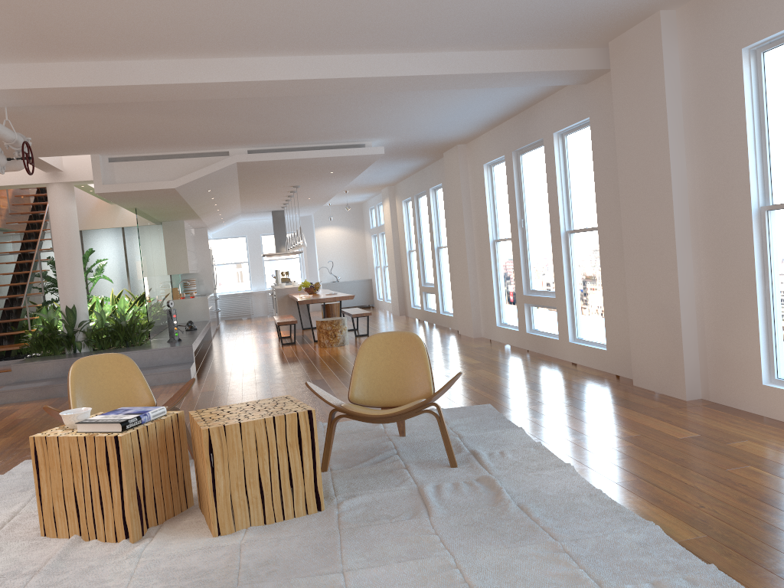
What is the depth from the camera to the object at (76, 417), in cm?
345.7
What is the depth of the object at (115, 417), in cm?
342.4
